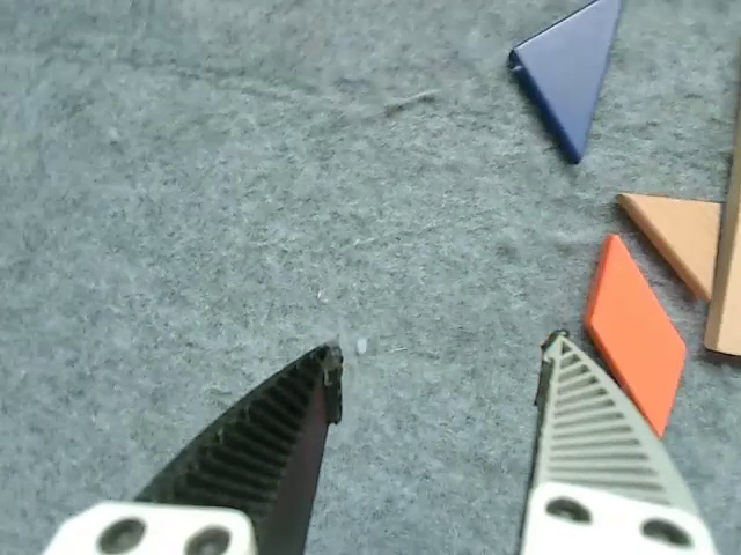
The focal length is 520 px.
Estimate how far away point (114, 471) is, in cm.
21.2
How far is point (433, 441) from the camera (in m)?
0.20
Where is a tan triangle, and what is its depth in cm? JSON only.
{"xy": [683, 228], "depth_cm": 18.4}
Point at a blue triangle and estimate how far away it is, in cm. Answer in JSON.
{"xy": [559, 66], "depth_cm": 18.8}
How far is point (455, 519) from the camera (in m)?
0.20
